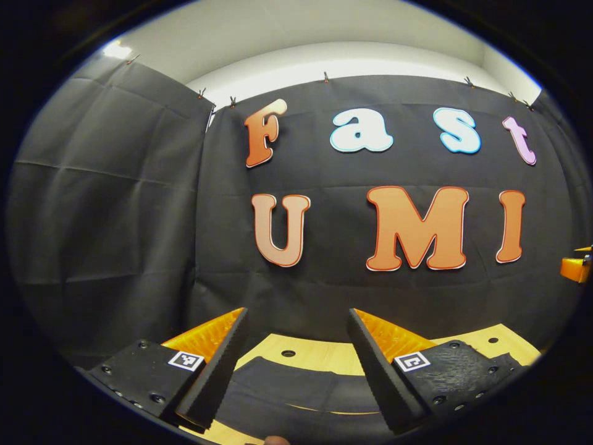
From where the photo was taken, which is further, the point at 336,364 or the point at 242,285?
the point at 242,285

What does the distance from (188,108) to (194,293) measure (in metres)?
1.226

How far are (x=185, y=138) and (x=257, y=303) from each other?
108.3 centimetres

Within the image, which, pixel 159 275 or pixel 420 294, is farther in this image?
pixel 159 275

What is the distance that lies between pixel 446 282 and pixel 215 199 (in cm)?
105.7

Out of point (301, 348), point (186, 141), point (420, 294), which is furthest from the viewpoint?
point (186, 141)

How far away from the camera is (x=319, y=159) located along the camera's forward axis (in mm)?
726

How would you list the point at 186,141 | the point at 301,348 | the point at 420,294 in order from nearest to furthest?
the point at 420,294, the point at 301,348, the point at 186,141

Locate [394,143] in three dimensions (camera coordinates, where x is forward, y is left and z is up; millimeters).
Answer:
(593, -348, 321)

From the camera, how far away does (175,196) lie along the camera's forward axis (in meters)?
0.863

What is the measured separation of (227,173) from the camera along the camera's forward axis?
930 millimetres

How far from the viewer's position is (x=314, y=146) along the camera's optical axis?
2.420 feet

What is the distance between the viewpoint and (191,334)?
0.094 metres

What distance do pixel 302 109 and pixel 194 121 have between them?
0.690m

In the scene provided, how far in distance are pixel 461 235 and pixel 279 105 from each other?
3.322 feet

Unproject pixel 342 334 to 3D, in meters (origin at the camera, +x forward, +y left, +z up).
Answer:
(0.663, -0.184, -0.509)

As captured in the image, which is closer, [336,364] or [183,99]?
[336,364]

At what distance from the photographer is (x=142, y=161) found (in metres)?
0.690

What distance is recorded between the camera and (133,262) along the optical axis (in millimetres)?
627

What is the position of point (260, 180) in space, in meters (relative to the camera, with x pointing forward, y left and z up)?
(0.859, 0.160, 0.216)

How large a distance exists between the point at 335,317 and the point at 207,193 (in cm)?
89.0

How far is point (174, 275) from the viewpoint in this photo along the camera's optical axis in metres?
0.777

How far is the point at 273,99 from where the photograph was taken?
859 mm
